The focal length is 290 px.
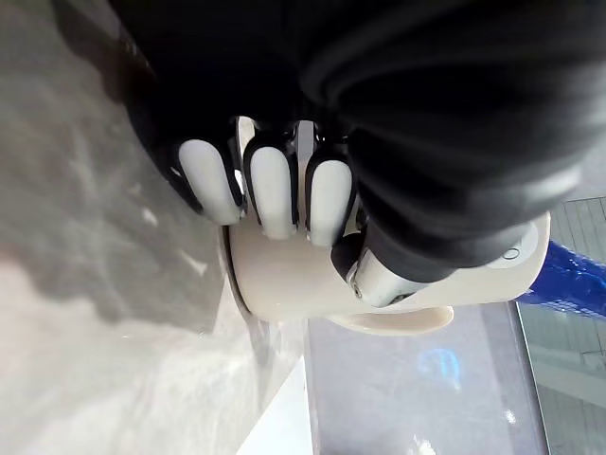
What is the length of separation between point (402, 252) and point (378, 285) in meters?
0.03

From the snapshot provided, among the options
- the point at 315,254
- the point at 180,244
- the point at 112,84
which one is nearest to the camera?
the point at 112,84

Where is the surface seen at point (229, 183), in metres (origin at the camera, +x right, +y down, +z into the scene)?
(-0.028, -0.019, 0.097)

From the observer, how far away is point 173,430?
85 mm

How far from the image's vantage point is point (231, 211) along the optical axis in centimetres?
10.7

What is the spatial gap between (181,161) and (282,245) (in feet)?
0.19

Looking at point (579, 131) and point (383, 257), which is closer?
point (579, 131)

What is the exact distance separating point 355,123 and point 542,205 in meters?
0.04

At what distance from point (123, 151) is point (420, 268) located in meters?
0.08

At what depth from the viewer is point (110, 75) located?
0.07 meters

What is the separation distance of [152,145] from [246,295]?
0.242 feet

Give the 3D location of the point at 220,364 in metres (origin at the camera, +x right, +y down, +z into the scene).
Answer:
(-0.038, 0.052, 0.118)

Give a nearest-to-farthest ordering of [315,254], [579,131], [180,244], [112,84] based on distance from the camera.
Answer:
1. [579,131]
2. [112,84]
3. [180,244]
4. [315,254]

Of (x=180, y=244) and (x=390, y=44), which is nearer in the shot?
(x=390, y=44)

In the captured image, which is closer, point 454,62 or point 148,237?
point 454,62

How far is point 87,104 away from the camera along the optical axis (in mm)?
62

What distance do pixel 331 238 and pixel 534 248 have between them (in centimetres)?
8.4

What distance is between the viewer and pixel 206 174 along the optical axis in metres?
0.09

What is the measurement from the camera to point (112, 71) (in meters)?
0.07

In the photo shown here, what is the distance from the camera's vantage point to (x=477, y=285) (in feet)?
0.41

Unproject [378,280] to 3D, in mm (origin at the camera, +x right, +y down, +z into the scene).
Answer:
(19, 12, 84)

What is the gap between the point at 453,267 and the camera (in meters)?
0.06

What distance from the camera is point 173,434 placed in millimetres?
85
